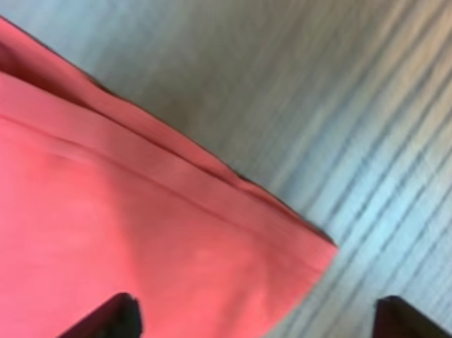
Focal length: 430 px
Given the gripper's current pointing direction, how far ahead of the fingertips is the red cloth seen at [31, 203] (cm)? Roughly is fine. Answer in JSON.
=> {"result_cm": 6}
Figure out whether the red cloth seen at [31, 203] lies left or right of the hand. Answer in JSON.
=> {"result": "left"}
